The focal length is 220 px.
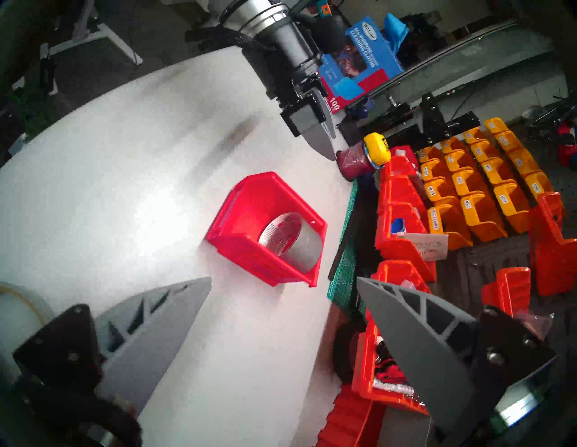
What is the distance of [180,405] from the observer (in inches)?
7.68

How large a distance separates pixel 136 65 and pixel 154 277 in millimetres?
1588

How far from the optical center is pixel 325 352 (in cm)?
36.6

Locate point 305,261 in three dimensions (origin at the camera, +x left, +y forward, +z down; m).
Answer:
(-0.027, 0.278, 0.051)

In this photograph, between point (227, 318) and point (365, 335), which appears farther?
point (365, 335)

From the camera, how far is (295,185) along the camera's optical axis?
438mm

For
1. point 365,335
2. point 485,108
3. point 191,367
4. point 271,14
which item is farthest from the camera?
point 485,108

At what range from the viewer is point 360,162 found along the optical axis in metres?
0.564

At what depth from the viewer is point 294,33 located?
0.677 feet

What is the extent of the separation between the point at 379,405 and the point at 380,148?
542 millimetres

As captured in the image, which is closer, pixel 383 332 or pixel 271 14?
pixel 383 332

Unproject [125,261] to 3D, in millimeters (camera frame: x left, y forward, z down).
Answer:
(161, 204, 40)

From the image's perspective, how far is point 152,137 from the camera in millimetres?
257

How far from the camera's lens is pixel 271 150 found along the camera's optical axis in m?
0.417

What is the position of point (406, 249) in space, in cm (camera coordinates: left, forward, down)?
(-22.3, 38.4, 5.0)

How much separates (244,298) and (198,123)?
0.855ft

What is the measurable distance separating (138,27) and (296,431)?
221.1cm

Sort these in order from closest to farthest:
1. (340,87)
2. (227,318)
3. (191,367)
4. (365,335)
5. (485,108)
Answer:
(191,367)
(227,318)
(365,335)
(340,87)
(485,108)

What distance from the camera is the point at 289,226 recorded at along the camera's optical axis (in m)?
0.324

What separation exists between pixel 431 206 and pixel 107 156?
0.652 m

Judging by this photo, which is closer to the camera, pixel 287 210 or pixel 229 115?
pixel 287 210

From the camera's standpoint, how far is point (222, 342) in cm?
25.1

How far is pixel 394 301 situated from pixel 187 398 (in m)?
0.246
